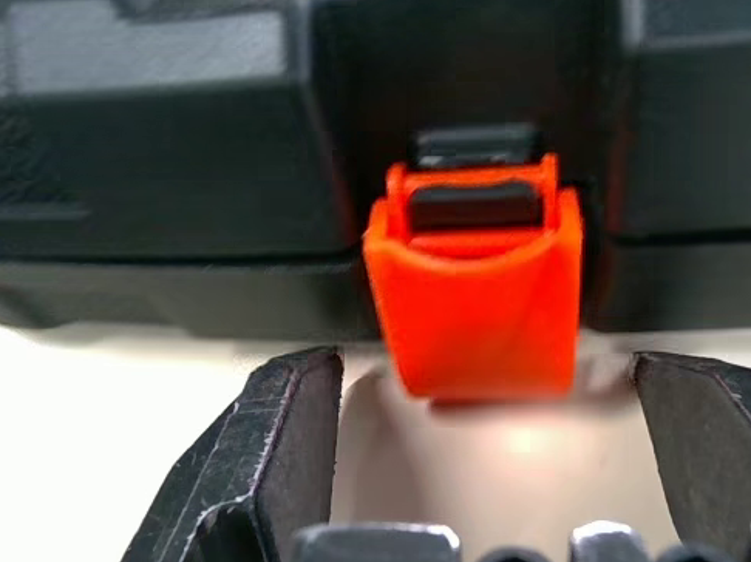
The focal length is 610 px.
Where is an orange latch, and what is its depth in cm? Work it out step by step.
Pixel: (475, 301)
Edge pixels: (372, 288), (580, 275)
Size in pixels = sqrt((580 - 372)^2 + (288 - 275)^2) = 208 px
Physical size: about 2.7 cm
Depth = focal length * physical size / size in pixels = 610 * 2.7 / 208 = 7.9 cm
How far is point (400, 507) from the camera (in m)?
0.104
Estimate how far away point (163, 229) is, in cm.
8.1
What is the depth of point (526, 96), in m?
0.073
